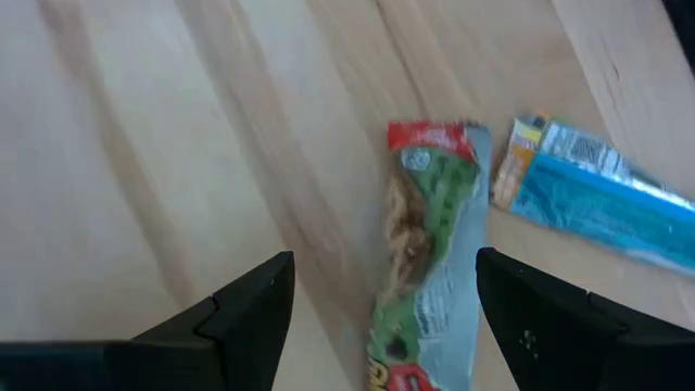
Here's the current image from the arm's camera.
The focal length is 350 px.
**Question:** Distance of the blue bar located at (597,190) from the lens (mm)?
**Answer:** 129 millimetres.

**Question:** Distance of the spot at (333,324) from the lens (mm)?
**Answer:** 137 millimetres.

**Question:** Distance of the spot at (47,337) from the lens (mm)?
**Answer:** 131 millimetres.

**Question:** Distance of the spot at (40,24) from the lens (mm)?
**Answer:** 132 millimetres.

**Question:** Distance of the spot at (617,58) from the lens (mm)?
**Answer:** 145 millimetres.

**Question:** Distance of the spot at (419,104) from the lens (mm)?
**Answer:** 140 millimetres.

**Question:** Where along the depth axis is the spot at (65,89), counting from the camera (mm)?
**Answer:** 132 millimetres.

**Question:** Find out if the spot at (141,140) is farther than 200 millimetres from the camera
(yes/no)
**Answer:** No.

